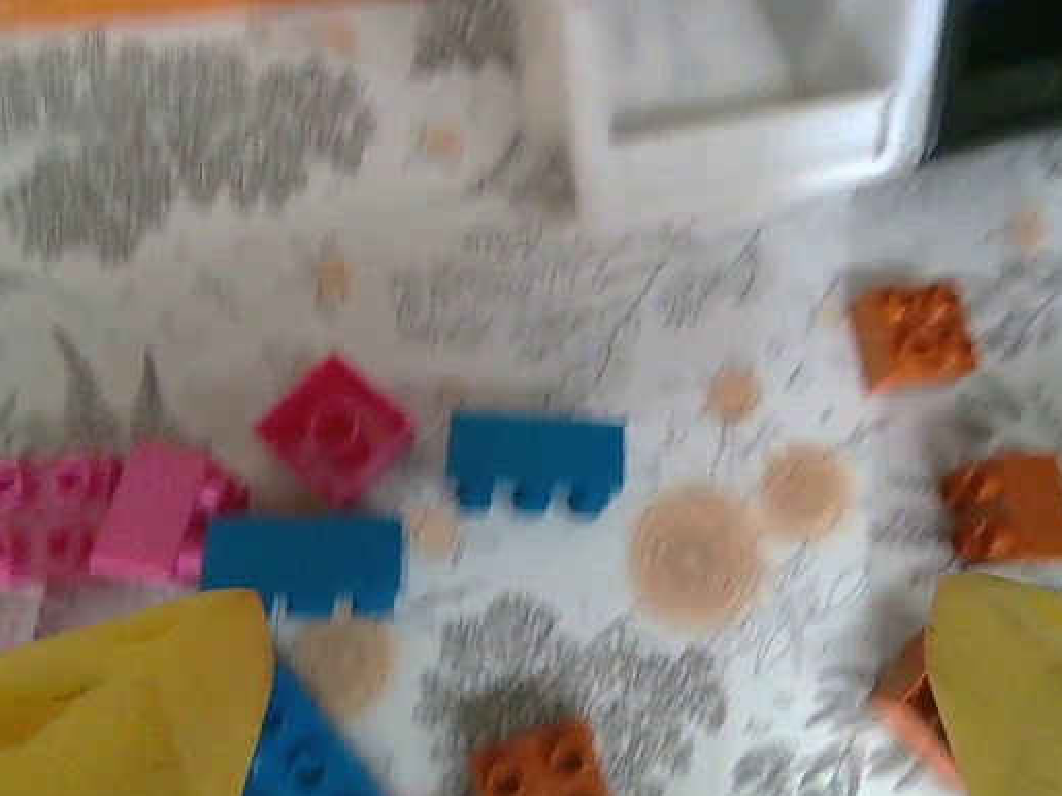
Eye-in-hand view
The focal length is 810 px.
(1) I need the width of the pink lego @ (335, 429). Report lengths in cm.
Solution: ~3.4 cm.
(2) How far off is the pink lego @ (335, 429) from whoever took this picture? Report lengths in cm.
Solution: ~22.1 cm.
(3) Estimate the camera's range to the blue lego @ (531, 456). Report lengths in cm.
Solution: ~21.5 cm.
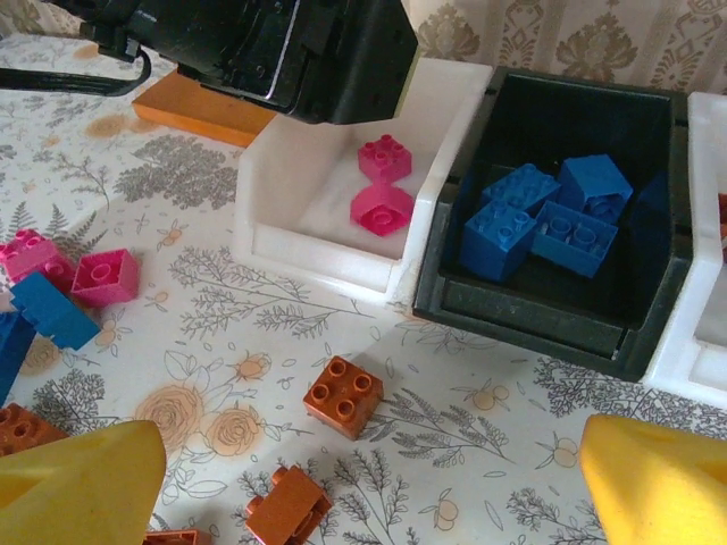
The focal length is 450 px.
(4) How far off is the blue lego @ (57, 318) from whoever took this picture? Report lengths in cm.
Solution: ~26.2 cm.
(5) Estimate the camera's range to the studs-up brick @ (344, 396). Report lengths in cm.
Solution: ~23.2 cm.
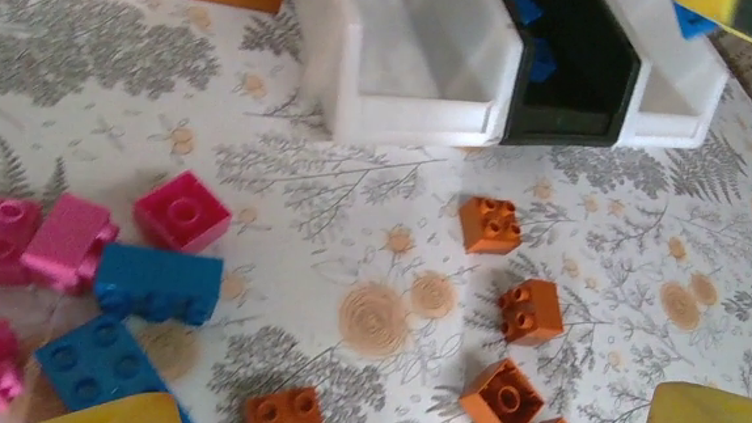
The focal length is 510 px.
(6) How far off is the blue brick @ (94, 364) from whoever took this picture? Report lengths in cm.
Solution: ~19.8 cm.
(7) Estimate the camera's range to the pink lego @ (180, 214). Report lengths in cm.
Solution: ~23.9 cm.
